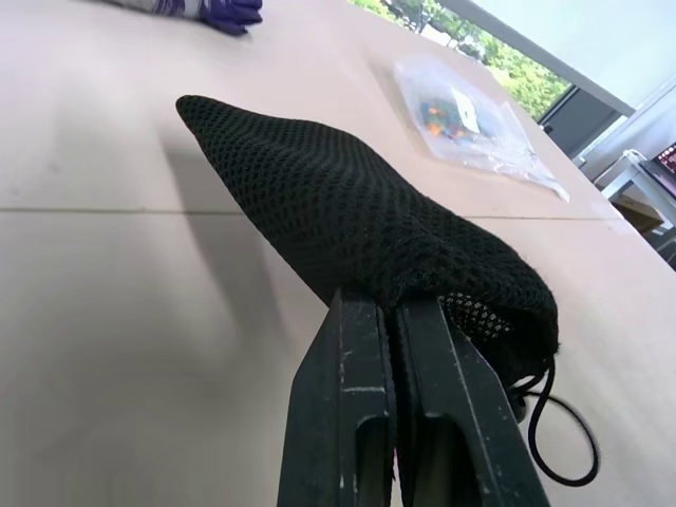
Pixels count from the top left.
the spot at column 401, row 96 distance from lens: 43.5 cm.
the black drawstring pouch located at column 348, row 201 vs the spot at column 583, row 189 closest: The black drawstring pouch located at column 348, row 201.
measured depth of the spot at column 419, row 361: 6.4 cm.
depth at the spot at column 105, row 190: 18.6 cm.
